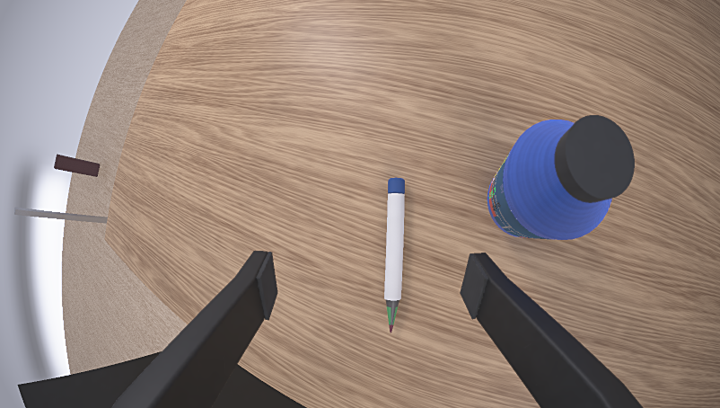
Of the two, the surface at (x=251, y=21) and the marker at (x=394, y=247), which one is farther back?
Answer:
surface at (x=251, y=21)
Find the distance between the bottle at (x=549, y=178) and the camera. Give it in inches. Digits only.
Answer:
3.9
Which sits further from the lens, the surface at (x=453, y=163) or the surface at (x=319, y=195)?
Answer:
surface at (x=319, y=195)
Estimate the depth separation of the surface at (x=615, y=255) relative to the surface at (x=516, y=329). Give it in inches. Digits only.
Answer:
3.2
